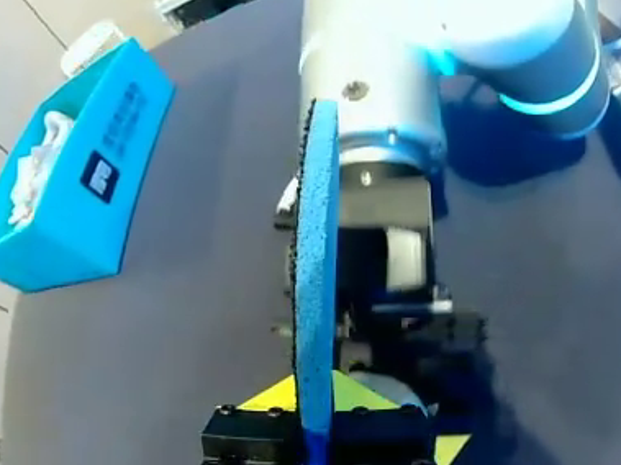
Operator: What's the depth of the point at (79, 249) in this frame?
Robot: 33.4 cm
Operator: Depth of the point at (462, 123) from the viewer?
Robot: 32.2 cm
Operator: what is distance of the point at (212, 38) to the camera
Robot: 63.9 cm
